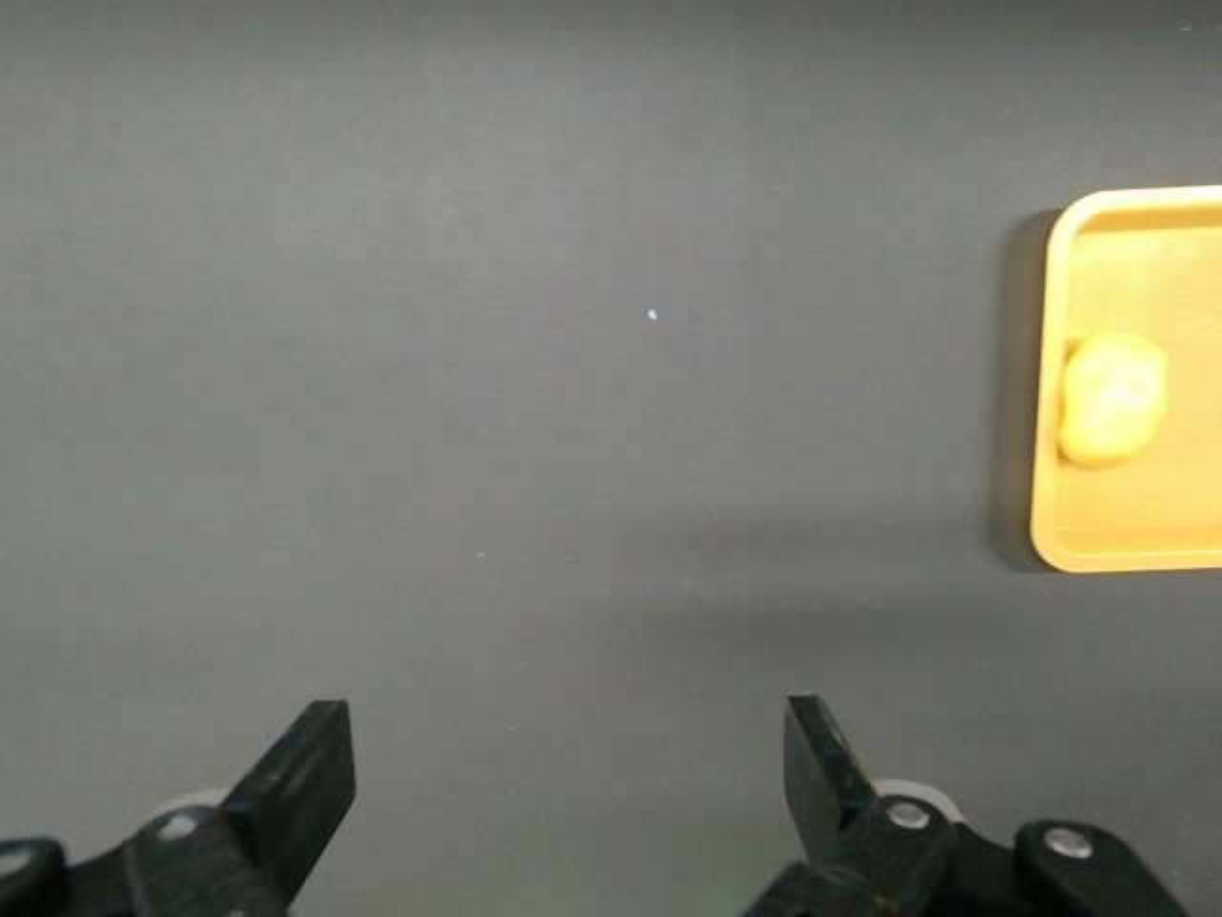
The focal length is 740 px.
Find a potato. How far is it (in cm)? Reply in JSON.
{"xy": [1114, 398], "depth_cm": 48.5}
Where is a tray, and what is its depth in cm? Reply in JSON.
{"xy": [1125, 547], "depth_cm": 53.4}
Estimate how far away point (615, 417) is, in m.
0.539
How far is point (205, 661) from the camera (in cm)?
57.9
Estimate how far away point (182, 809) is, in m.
0.109
